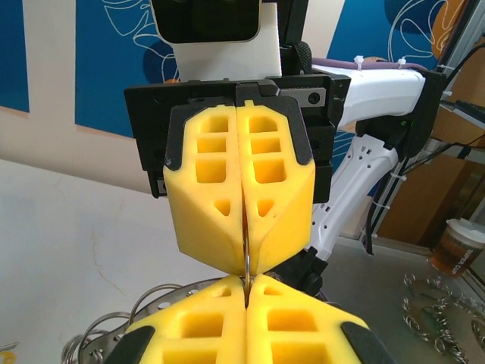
Question: Tell me if the spot at column 27, row 329 is beyond 200 mm from the camera.
[A] Yes [B] No
Answer: A

Question: How far is the cup near column 456, row 246 from me, looking through this camera?
[A] 722 mm [B] 1306 mm [C] 399 mm
Answer: A

Question: Depth comparison between the spot at column 427, row 16 and the spot at column 189, row 135: which is farther?
[A] the spot at column 189, row 135 [B] the spot at column 427, row 16
Answer: B

Question: Which is further off, the spot at column 267, row 226 or the spot at column 134, row 106?
[A] the spot at column 134, row 106 [B] the spot at column 267, row 226
Answer: A

Question: Quick one: the spot at column 224, row 99 nearer the lens than the spot at column 442, row 295?
[A] No [B] Yes
Answer: B

Question: Q: distance between the cup near column 456, row 246 and the spot at column 224, row 99?
[A] 1720 mm [B] 7586 mm [C] 819 mm [D] 3612 mm
Answer: C

